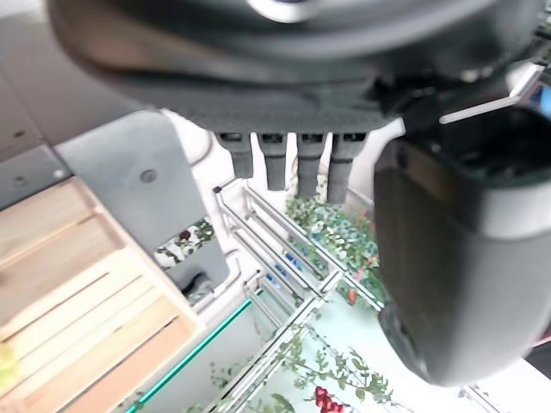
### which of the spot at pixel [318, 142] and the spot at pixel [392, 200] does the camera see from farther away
spot at pixel [318, 142]

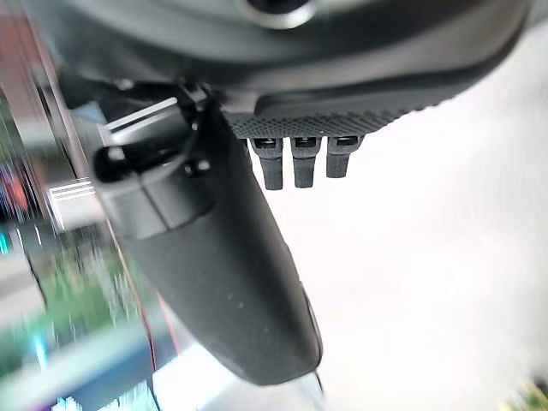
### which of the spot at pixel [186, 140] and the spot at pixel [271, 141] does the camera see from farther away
spot at pixel [271, 141]

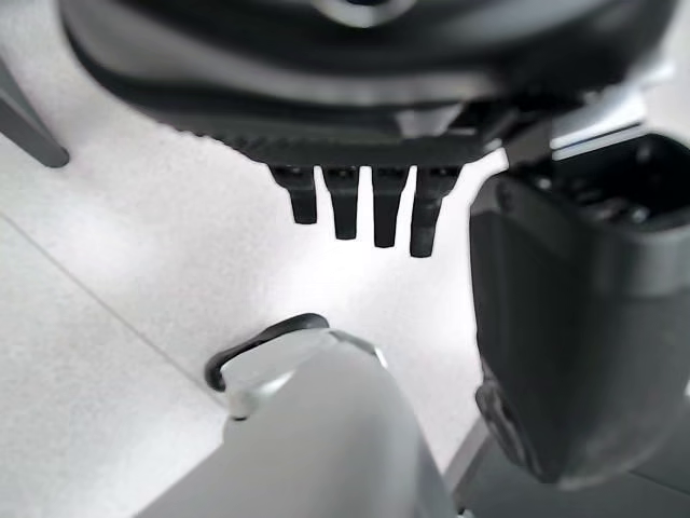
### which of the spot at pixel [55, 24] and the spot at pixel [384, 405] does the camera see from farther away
spot at pixel [55, 24]

